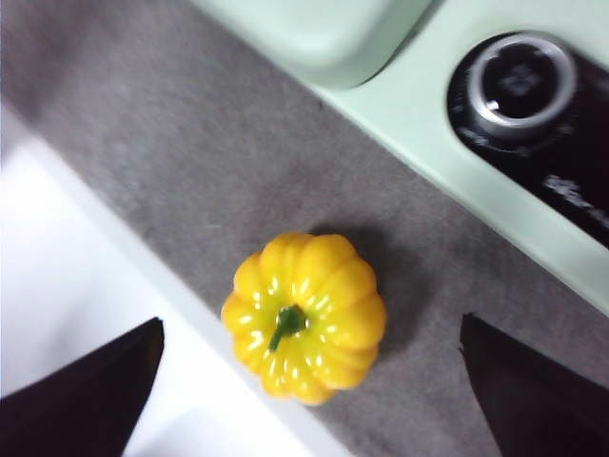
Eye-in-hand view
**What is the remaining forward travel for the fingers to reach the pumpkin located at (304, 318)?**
Around 66 millimetres to go.

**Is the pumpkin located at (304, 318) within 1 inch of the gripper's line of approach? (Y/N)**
N

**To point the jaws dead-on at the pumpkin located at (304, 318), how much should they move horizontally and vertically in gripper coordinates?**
Go 4 millimetres left and 40 millimetres down.

